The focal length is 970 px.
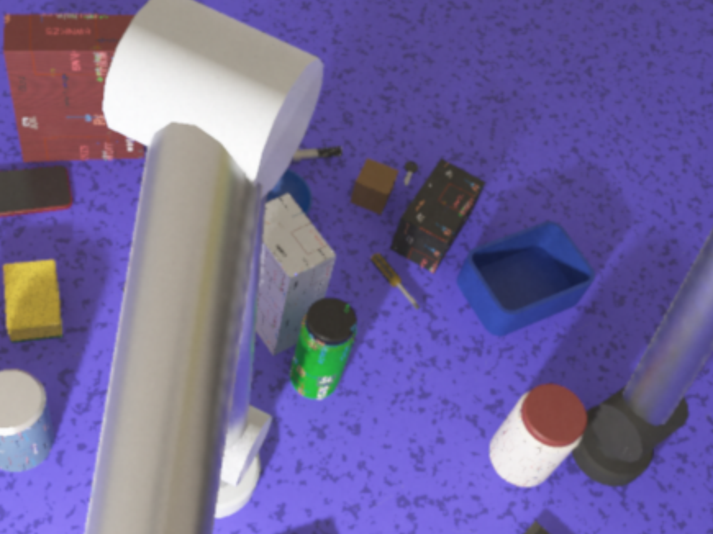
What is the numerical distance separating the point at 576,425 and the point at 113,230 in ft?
2.064

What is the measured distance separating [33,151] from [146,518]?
93.7 cm

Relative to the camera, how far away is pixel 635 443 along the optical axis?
42.72 inches

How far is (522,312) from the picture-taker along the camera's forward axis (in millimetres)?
1232

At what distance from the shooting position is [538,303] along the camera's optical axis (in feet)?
4.079

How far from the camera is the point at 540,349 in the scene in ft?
4.178

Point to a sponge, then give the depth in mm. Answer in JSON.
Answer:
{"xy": [31, 302], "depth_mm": 1146}

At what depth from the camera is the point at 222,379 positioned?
1.545ft

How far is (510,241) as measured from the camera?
130.3 cm

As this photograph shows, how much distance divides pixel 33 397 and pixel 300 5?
0.813m

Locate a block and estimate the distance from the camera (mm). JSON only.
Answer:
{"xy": [374, 185], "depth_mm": 1314}

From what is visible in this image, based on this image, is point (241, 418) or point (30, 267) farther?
point (30, 267)

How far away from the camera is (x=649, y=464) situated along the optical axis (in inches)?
46.16

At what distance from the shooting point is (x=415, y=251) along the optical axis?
1294mm

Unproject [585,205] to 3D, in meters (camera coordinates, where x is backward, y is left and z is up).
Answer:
(-1.424, -0.337, 0.090)

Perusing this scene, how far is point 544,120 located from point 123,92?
1.112 metres

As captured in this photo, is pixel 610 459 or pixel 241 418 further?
pixel 610 459

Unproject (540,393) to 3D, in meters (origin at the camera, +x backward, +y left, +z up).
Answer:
(-1.087, -0.206, -0.142)

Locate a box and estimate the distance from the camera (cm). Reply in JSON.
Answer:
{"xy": [289, 272], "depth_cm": 105.5}
